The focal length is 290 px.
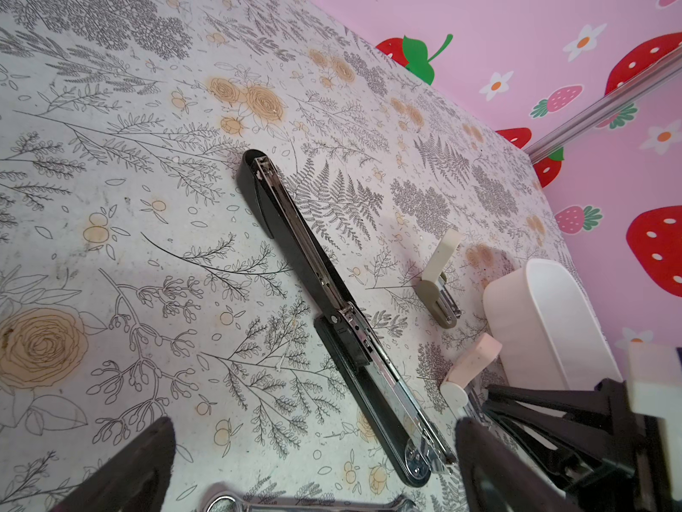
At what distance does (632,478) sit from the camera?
0.204m

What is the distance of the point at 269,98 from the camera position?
1.009 feet

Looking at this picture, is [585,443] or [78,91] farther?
[585,443]

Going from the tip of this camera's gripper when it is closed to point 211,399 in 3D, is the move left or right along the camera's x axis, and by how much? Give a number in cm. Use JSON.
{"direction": "left", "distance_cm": 7.4}

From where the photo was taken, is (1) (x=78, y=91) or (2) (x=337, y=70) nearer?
(1) (x=78, y=91)

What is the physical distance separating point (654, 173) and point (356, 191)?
72.0 cm

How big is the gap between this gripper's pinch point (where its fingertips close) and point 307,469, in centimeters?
13.0

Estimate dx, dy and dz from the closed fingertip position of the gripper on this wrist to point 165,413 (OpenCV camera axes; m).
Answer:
(-0.094, 0.031, 0.064)

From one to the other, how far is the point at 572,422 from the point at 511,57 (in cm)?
63.6

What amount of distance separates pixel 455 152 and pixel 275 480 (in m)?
0.533

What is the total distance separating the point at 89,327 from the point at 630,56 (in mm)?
977

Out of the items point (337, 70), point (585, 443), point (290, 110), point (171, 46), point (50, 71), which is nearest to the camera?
point (50, 71)

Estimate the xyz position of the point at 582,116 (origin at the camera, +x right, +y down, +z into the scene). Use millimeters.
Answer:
(581, -314, 759)

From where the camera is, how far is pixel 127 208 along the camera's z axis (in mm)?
184

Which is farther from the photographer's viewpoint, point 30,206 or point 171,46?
point 171,46

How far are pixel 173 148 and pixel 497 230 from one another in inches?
19.64

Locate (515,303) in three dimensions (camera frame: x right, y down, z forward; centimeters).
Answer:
(20.4, 5.3, 35.4)

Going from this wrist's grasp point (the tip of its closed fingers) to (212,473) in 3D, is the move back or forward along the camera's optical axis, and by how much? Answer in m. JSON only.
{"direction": "forward", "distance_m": 0.067}

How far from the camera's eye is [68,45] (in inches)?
7.97

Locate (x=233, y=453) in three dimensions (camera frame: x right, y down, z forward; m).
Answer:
(-0.067, 0.115, 0.168)

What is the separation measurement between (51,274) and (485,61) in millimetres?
738

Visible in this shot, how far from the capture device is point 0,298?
133 mm

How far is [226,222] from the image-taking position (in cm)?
22.4

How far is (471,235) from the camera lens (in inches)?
17.95

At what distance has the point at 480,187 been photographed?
21.39 inches

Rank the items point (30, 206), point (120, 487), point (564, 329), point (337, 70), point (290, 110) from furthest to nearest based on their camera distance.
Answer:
point (564, 329) → point (337, 70) → point (290, 110) → point (30, 206) → point (120, 487)

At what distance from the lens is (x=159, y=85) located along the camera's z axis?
0.235 metres
